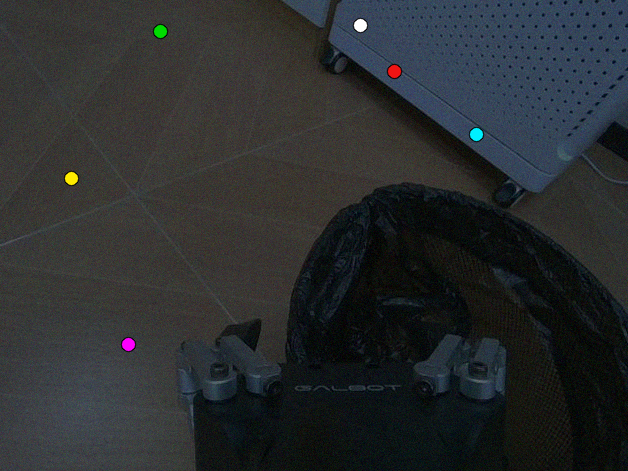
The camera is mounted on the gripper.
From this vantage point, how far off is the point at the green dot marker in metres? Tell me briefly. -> Estimated at 0.835 metres.
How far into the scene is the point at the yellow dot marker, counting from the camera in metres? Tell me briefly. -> I'd estimate 0.536 metres.
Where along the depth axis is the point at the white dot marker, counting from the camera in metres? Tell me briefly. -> 0.780 metres or so.
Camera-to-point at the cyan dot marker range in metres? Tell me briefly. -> Looks like 0.698 metres.
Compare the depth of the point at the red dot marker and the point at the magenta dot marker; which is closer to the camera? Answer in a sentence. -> Pretty sure it's the point at the magenta dot marker.
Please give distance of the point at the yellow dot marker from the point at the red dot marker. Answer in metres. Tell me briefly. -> That's roughly 0.607 metres.
